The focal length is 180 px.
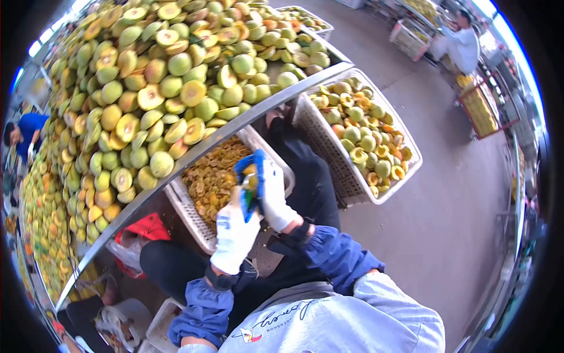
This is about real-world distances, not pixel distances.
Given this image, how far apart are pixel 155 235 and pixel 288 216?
55.2 centimetres

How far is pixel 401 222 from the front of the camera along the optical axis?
70.5 centimetres

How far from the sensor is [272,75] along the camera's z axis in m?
0.52

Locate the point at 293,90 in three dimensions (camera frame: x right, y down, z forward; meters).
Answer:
(0.045, -0.217, 0.411)

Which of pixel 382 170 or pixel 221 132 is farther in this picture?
pixel 382 170

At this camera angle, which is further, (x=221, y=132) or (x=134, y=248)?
(x=134, y=248)

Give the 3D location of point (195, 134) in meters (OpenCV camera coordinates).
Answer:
(-0.169, -0.092, 0.348)

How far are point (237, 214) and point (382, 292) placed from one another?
28.2cm

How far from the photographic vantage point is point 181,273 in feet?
1.38

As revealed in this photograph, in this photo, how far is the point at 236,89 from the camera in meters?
0.40

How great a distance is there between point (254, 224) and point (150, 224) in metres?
0.59

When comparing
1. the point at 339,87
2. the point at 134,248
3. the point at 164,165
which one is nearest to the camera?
the point at 164,165

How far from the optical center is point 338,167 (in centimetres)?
67.6

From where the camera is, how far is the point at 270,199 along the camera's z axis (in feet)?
1.05

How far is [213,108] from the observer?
0.38 m

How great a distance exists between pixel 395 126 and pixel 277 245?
2.324 feet

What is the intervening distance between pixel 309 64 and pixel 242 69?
8.35 inches

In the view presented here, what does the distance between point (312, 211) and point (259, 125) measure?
567 millimetres

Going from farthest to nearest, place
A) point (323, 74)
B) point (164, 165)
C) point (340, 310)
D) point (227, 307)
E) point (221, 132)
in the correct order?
point (323, 74)
point (221, 132)
point (164, 165)
point (227, 307)
point (340, 310)

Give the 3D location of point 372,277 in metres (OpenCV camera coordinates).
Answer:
(0.175, 0.181, 0.258)

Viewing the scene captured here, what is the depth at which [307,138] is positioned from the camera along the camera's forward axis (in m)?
0.77

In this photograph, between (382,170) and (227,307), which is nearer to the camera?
(227,307)

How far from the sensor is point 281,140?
2.099 feet
